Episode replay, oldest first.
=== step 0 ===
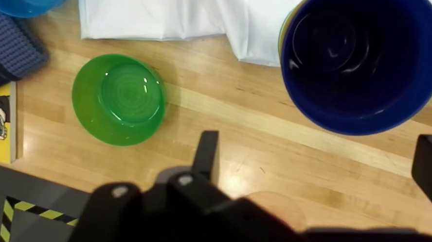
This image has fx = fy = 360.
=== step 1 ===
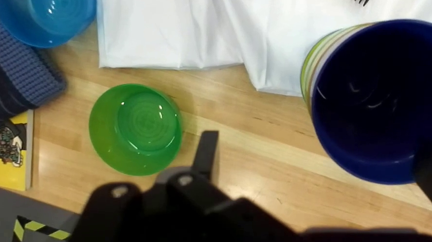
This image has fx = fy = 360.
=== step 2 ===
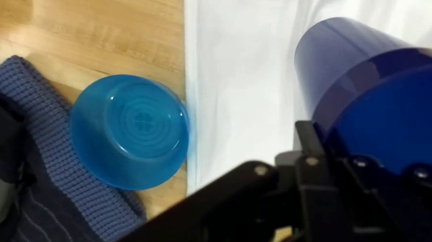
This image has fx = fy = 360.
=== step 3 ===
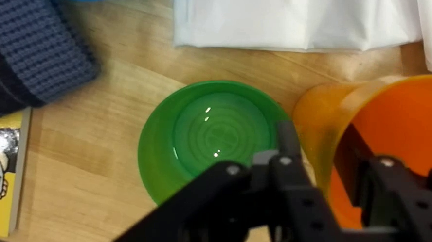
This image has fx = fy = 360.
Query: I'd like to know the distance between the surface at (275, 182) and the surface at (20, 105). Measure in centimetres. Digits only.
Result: 23.9
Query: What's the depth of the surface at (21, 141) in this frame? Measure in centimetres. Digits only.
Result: 31.5
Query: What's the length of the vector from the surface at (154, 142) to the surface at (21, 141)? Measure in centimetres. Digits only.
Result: 11.8
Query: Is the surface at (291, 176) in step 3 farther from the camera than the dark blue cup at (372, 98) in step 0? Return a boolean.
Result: False
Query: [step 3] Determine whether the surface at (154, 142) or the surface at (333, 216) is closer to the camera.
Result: surface at (333, 216)
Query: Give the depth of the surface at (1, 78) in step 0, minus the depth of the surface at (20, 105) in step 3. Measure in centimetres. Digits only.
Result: 21.1
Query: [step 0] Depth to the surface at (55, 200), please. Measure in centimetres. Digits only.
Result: 182.3
